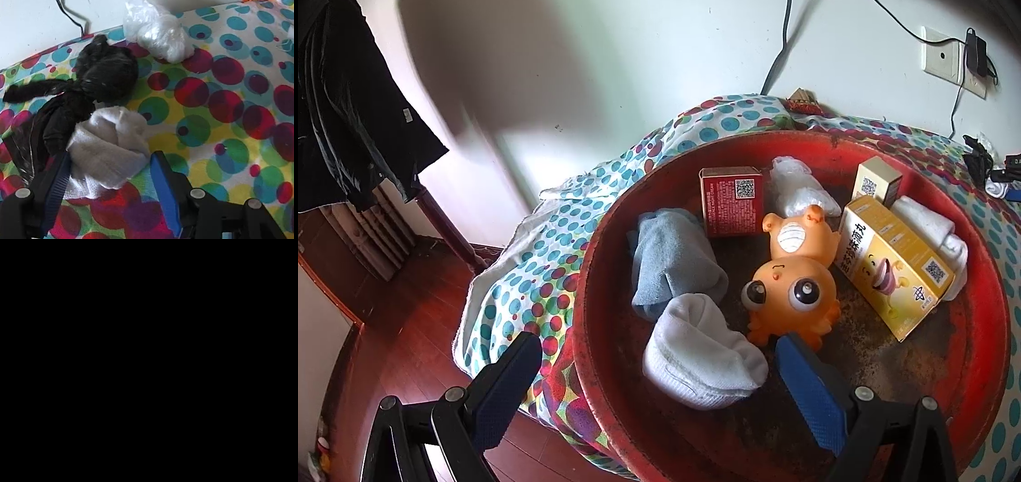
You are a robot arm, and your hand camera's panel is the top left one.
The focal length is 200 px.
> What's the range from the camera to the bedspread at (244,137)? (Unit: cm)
Roughly 13.2 centimetres from the viewpoint.
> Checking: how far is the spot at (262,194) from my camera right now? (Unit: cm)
Roughly 11.1 centimetres from the viewpoint.
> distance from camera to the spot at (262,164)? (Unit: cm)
Roughly 12.0 centimetres.
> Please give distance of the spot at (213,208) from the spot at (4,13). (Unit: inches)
Somewhere around 9.9 inches.
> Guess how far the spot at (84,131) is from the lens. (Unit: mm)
Somewhere near 111 millimetres.
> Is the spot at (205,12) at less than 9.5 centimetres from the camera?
No
